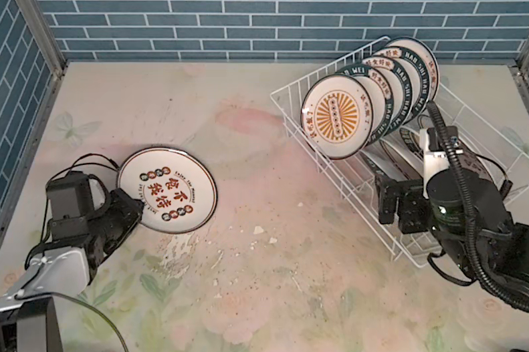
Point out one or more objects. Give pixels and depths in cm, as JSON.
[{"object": "red rim small plate", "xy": [431, 63], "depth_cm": 102.9}, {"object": "orange sunburst small plate", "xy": [338, 113], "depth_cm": 103.6}]
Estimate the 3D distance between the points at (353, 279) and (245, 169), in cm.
31.2
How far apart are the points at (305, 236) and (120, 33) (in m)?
0.664
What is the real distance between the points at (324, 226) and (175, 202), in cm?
29.4
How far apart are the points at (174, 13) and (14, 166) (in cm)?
49.6
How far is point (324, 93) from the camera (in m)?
1.056
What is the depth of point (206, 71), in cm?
123.0
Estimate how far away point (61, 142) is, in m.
1.086
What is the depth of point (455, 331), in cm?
83.7
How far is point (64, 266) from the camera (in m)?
0.586
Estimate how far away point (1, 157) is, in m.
1.026
